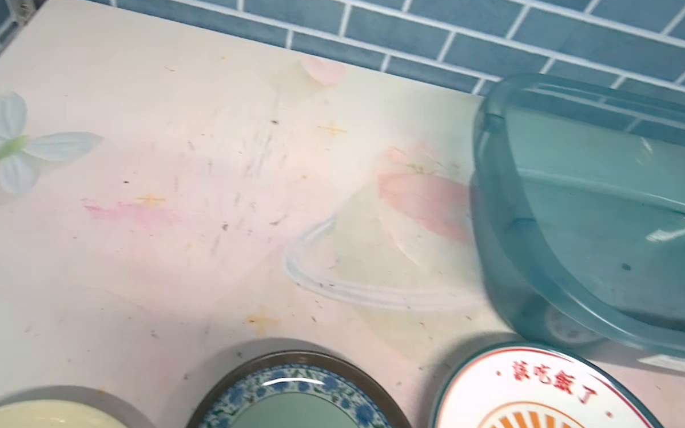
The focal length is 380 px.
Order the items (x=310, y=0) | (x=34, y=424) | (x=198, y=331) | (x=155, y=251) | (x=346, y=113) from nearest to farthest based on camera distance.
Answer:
(x=34, y=424) < (x=198, y=331) < (x=155, y=251) < (x=346, y=113) < (x=310, y=0)

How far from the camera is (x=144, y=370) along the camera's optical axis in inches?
8.95

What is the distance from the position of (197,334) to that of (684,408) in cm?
39.2

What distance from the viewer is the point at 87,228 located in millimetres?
275

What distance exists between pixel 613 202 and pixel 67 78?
1.893ft

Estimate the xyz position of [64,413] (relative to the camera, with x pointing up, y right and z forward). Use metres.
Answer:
(-0.109, -0.164, 0.195)

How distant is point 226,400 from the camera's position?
221 mm

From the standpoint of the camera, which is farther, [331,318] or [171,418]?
[331,318]

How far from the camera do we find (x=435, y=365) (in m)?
0.291

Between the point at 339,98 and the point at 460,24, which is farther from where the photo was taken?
the point at 460,24

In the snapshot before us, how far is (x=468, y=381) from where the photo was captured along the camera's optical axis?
0.280 m

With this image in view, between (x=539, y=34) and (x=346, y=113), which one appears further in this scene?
(x=539, y=34)

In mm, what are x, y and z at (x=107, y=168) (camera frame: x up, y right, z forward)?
(36, -203, 313)

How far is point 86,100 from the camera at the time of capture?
13.95 inches

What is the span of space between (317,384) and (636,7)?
50.9 cm

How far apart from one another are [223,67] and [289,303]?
27.9 cm

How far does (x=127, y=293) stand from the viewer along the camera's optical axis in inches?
10.01

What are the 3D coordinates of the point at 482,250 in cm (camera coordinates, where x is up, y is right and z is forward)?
(-3.2, 11.7, 34.6)

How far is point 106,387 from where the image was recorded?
21.5 cm

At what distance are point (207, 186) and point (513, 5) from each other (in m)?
0.389

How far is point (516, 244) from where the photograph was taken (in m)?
0.276

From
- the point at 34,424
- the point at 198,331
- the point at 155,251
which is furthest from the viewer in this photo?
the point at 155,251

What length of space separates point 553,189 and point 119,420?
1.476 feet
